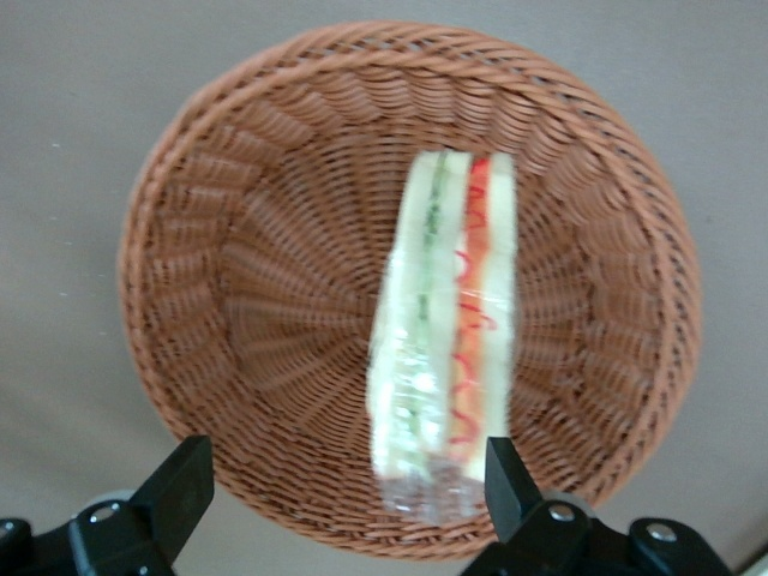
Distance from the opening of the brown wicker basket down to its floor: 44 mm
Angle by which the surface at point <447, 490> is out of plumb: 68 deg
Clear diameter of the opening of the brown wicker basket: 269 mm
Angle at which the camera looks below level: 70 deg
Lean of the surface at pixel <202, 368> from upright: 33 deg
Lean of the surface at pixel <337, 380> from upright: 86 deg
